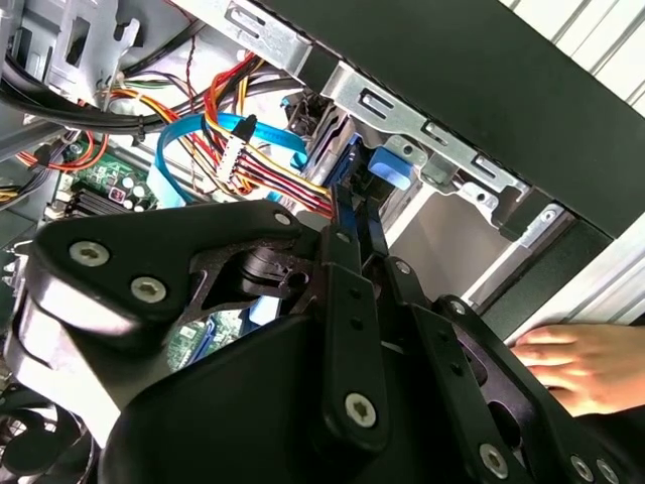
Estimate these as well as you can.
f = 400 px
Prompt: please estimate depth for point (348,306)
(Unit: centimeters) Leave out the unit.
Response: 8.8

Prompt: How far is point (314,198) from me, looking through this camera, in centimeters? Leave out the unit.
Response: 15.7

Prompt: I'd like to know the distance between point (559,192) and point (88,458). (Unit: centimeters) Leave out the unit.
Response: 39.7

Prompt: Which of point (286,293) and point (559,192) is at the greater distance from the camera?
Response: point (559,192)

Prompt: what depth is point (88,458) at
(Unit: centimeters) Leave out the unit.
Response: 33.4

